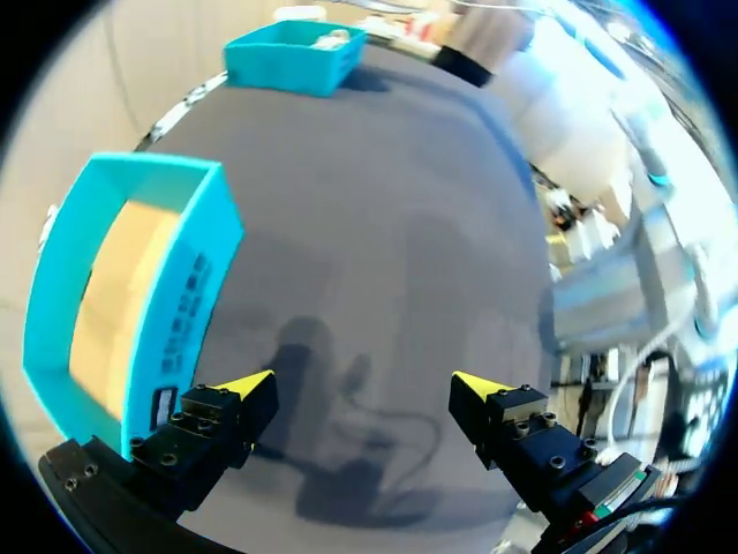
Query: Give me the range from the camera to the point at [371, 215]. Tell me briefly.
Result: 38.5 centimeters or so.
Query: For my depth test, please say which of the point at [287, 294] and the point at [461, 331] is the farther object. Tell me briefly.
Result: the point at [461, 331]
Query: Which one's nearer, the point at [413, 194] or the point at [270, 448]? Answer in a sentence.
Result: The point at [270, 448] is closer.
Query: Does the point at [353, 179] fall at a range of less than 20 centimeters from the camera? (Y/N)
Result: N.
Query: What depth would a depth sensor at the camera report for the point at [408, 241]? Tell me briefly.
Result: 38.7 centimeters, roughly.
